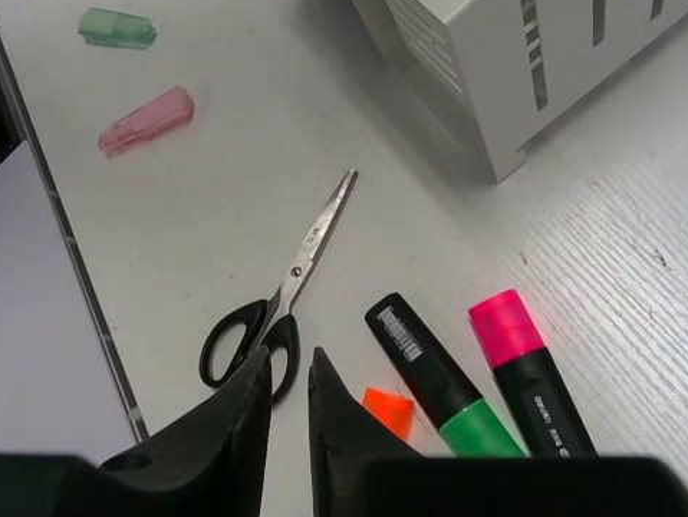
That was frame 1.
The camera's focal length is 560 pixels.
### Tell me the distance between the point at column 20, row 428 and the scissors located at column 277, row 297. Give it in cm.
22.8 cm

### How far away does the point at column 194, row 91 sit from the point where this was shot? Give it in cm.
42.8 cm

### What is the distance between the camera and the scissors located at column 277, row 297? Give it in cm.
34.2 cm

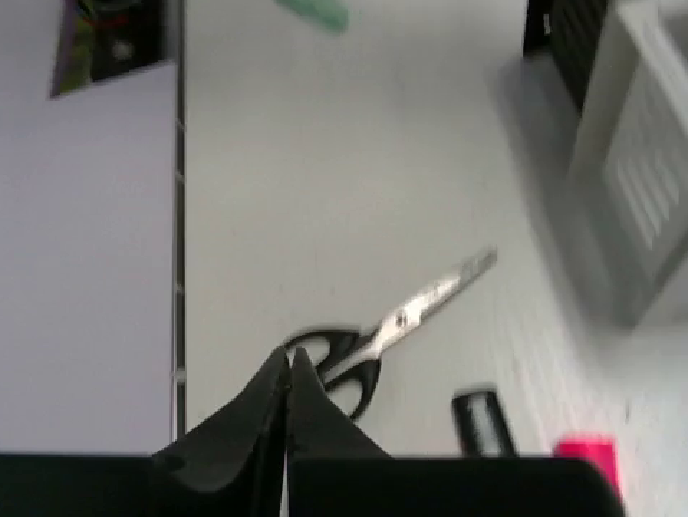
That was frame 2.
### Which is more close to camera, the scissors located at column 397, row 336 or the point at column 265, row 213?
The scissors located at column 397, row 336

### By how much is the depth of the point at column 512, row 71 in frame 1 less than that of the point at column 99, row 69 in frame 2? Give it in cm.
25.4 cm

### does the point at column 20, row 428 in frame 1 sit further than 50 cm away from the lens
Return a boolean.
False

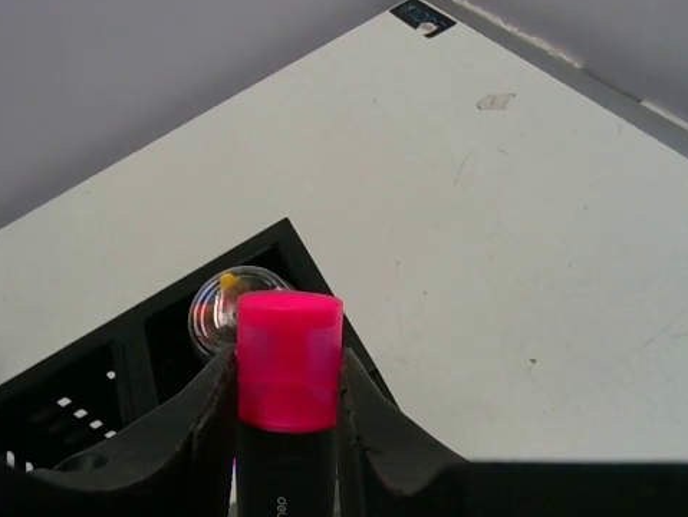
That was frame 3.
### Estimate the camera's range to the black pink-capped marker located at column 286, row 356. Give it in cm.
12.6 cm

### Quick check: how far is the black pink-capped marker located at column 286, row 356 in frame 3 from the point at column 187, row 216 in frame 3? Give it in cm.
46.1 cm

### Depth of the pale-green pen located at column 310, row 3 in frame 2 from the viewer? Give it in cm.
46.5 cm

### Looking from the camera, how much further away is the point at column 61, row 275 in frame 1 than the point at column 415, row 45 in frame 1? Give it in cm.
11.5 cm

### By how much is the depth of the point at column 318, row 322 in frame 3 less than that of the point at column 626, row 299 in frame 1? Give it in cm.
14.4 cm

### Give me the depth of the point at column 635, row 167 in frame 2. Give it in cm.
27.9 cm

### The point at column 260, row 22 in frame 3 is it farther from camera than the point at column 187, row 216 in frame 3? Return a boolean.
True

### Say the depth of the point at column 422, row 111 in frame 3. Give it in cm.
53.8 cm

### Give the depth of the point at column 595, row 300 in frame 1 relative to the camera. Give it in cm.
27.6 cm

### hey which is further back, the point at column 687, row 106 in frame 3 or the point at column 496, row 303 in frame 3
The point at column 687, row 106 in frame 3

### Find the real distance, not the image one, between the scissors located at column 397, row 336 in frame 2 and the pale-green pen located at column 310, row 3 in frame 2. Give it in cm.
28.9 cm

